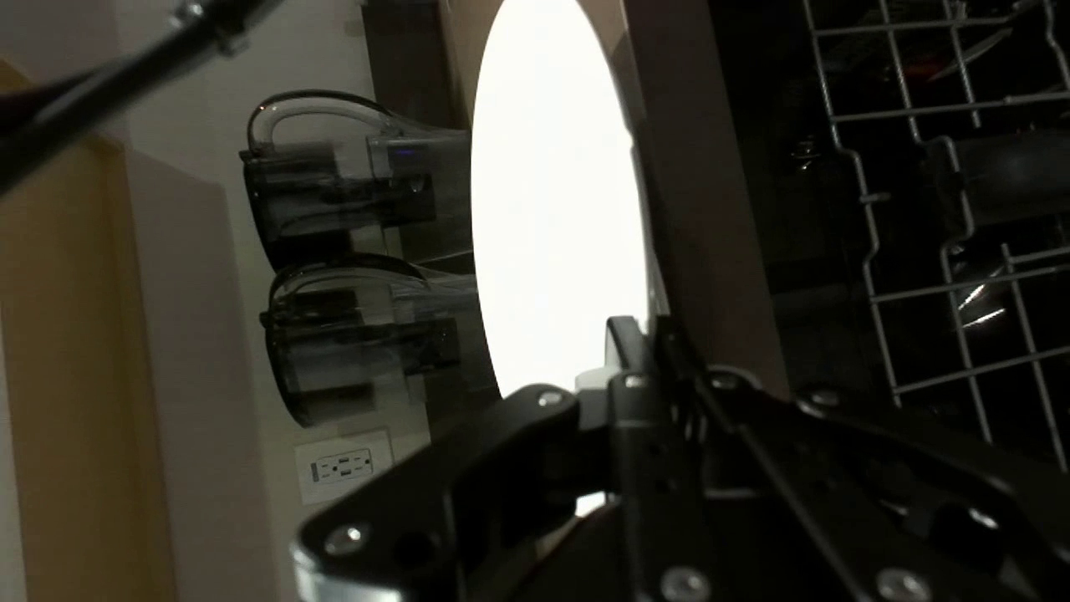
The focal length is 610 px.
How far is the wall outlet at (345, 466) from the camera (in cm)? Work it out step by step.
Actual size ≈ 12.3 cm
Edge pixels: (297, 476), (392, 457)
Size in pixels = √((392 - 297)² + (476 - 457)²) = 97 px
Depth = focal length · actual size / size in pixels = 610 · 12.3 / 97 = 77.4 cm
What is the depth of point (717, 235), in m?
0.26
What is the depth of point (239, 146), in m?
0.86
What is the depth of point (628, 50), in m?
0.26
